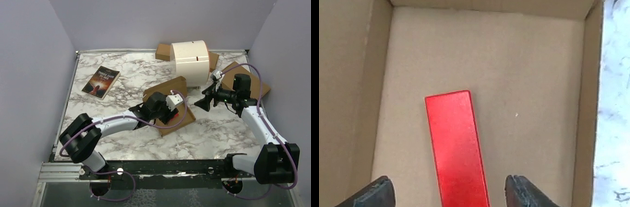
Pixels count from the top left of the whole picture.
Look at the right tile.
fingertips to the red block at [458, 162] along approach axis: 46 mm
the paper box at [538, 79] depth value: 233 mm
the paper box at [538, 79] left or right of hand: Right
